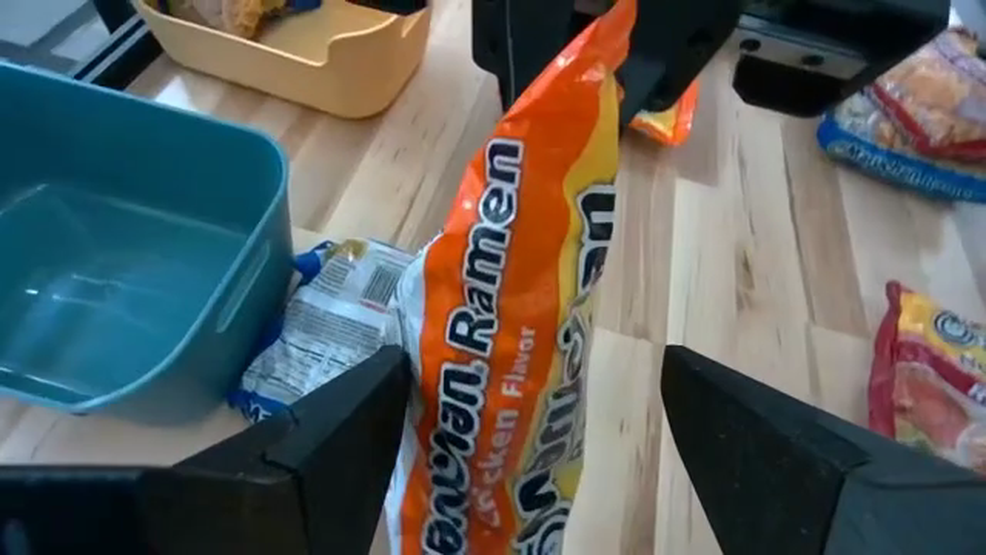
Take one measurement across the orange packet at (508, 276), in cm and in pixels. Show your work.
Physical span ≈ 3.4 cm
Opposite edges: (414, 264), (594, 287)
Apparent span = √((594 - 414)² + (287 - 264)²) = 181 px
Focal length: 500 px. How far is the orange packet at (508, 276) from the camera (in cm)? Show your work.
Distance from the camera = focal length × physical span / apparent span = 500 × 3.4 / 181 = 9.4 cm
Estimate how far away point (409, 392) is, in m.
0.099
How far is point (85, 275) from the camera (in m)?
0.275
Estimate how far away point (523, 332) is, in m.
0.089
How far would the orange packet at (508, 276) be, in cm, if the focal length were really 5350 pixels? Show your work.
Distance from the camera = focal length × physical span / apparent span = 5350 × 3.4 / 181 = 100.5 cm
